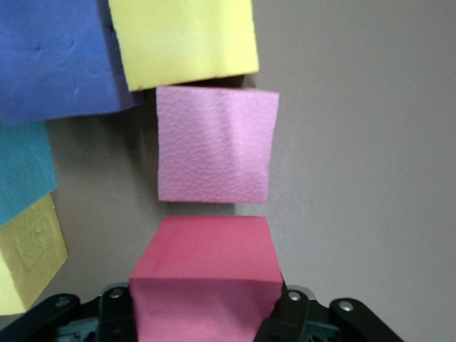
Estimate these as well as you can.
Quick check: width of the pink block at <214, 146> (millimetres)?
57 mm

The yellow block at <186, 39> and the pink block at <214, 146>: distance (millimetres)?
51 mm

